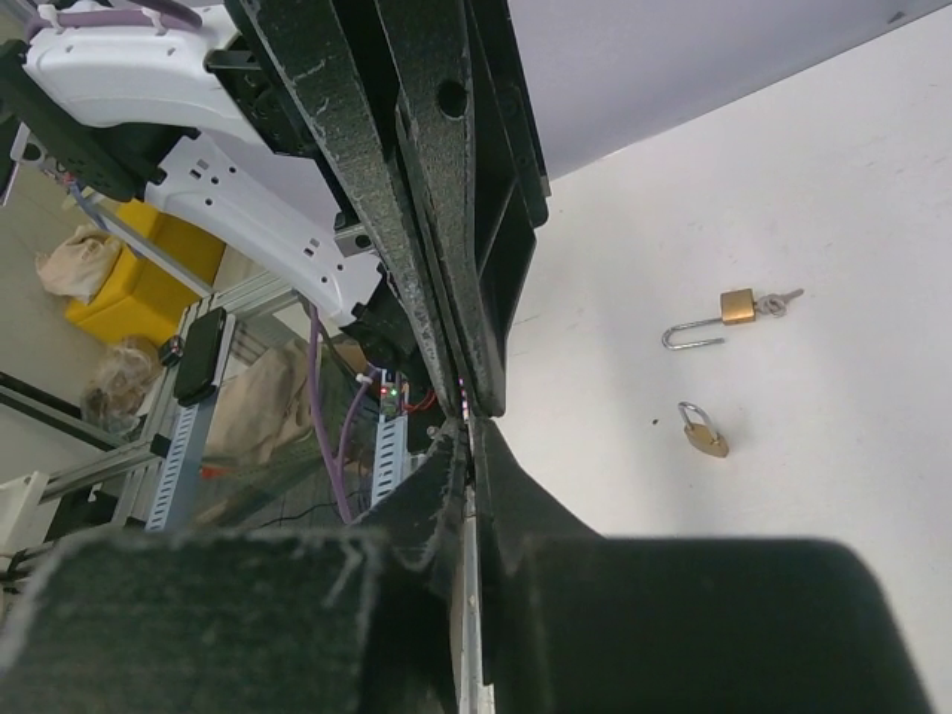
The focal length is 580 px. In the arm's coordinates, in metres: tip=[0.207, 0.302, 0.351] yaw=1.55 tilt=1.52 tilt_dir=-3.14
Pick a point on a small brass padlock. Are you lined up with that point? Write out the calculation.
Small brass padlock: at (702, 435)
Spot straight below the gripper: (705, 645)
Gap right in the picture ≈ 0.034 m
Gap up in the picture ≈ 0.142 m
Picture right, in the arm's axes = (cos(yaw), sin(yaw)) = (cos(1.55), sin(1.55)) = (0.021, 1.000)
Picture up, in the arm's axes = (-sin(yaw), cos(yaw)) = (-1.000, 0.021)
Move = gap right * picture right + gap up * picture up = 0.034 * (0.021, 1.000) + 0.142 * (-1.000, 0.021) = (-0.141, 0.037) m
Target = tip + move = (0.207, 0.302) + (-0.141, 0.037) = (0.066, 0.339) m
Distance to move = sqrt((-0.141)^2 + 0.037^2) = 0.146 m
Lined up (within 0.02 m)? 0.146 >= 0.02, so no
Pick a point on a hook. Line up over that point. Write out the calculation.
Hook: at (716, 320)
Spot straight below the gripper: (705, 645)
Gap right in the picture ≈ 0.068 m
Gap up in the picture ≈ 0.257 m
Picture right, in the arm's axes = (cos(yaw), sin(yaw)) = (cos(1.55), sin(1.55)) = (0.021, 1.000)
Picture up, in the arm's axes = (-sin(yaw), cos(yaw)) = (-1.000, 0.021)
Move = gap right * picture right + gap up * picture up = 0.068 * (0.021, 1.000) + 0.257 * (-1.000, 0.021) = (-0.256, 0.073) m
Target = tip + move = (0.207, 0.302) + (-0.256, 0.073) = (-0.049, 0.375) m
Distance to move = sqrt((-0.256)^2 + 0.073^2) = 0.266 m
Lined up before the move (within 0.02 m)? 0.266 >= 0.02, so no
